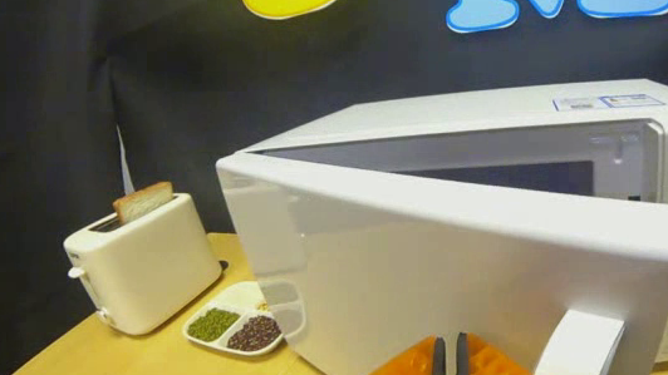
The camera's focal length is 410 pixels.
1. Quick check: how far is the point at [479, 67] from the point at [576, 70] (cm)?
14.7
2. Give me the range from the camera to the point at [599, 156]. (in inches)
8.2
